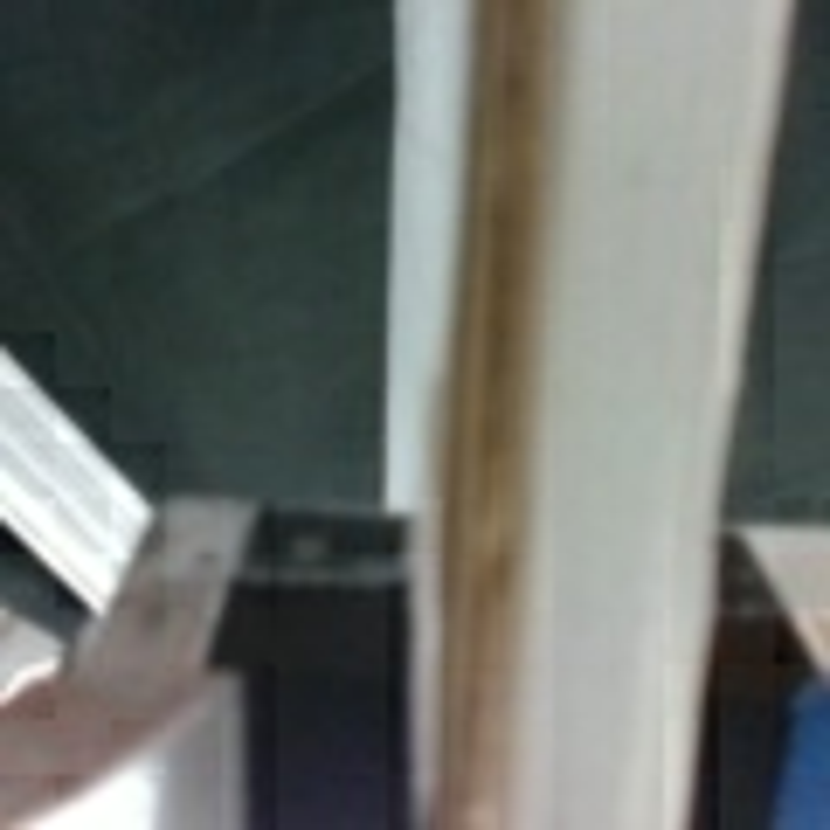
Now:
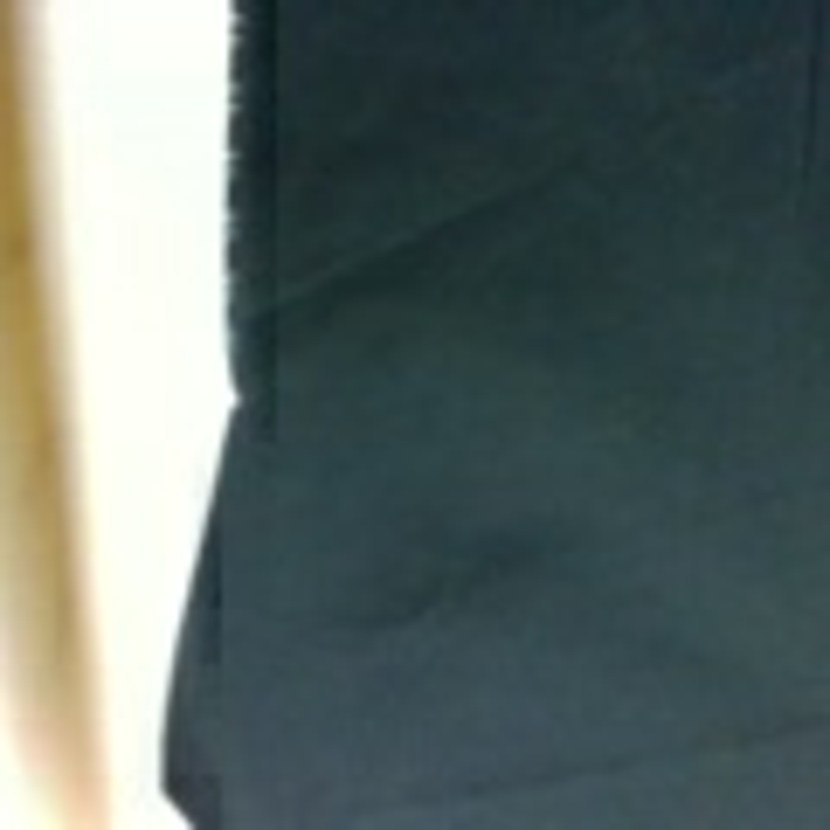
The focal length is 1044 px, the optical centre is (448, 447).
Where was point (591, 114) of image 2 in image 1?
out of view
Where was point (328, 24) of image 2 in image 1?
out of view
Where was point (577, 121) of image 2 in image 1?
out of view
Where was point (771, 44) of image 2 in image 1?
out of view
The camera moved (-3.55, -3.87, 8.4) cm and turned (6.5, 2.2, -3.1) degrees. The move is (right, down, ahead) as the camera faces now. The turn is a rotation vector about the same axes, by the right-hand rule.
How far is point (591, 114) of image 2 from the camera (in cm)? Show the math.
In image 1: out of view, so can't triangulate
Depth by eye ≈ 44.5 cm
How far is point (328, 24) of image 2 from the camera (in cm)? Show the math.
In image 1: out of view, so can't triangulate
Depth by eye ≈ 44.7 cm
